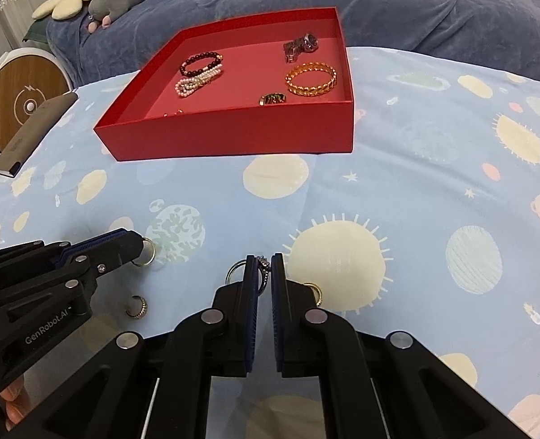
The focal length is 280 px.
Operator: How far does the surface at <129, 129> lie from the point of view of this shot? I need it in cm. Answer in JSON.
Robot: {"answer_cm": 21.6}
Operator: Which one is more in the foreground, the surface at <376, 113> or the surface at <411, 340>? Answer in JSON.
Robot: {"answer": "surface at <411, 340>"}
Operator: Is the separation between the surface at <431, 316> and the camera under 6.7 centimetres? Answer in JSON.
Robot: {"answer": false}
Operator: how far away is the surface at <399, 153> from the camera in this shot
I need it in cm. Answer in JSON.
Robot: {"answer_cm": 19.8}
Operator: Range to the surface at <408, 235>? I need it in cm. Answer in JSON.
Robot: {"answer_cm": 16.5}
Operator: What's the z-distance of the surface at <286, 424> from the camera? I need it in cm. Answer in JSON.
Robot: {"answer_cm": 12.0}
